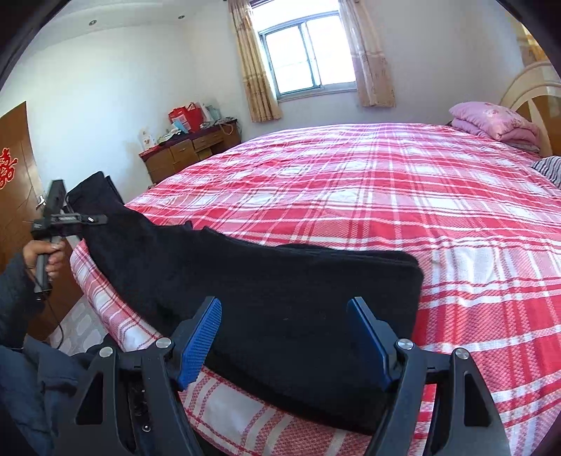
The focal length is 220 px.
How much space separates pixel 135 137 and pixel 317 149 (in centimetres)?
227.5

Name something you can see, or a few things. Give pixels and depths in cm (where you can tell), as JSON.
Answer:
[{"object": "brown door", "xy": [14, 168]}, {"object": "folded pink quilt", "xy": [491, 123]}, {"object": "red plaid bed", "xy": [386, 193], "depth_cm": 32.0}, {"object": "curved headboard", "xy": [526, 81]}, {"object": "cluttered wooden desk", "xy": [189, 151], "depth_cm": 194.2}, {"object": "striped cloth", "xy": [551, 168]}]

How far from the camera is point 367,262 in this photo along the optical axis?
167mm

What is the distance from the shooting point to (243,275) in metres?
0.211

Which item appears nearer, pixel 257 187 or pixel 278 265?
pixel 278 265

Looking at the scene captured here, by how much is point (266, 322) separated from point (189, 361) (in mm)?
95

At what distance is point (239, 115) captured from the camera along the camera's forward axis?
95.86 inches

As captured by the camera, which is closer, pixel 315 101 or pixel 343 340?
pixel 343 340

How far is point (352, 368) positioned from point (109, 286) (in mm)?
409

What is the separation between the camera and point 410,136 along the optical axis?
27.66 inches

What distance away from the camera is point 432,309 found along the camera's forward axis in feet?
0.422

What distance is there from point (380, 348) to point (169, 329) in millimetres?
209

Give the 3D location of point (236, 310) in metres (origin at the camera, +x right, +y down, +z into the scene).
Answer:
(-0.040, 0.060, 0.178)

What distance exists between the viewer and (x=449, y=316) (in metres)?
0.114

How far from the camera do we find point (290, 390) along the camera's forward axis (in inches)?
4.42

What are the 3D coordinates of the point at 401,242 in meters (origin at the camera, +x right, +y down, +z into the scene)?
(0.127, 0.002, 0.205)

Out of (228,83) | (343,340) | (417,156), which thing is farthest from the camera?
(228,83)

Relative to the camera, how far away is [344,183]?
15.20 inches
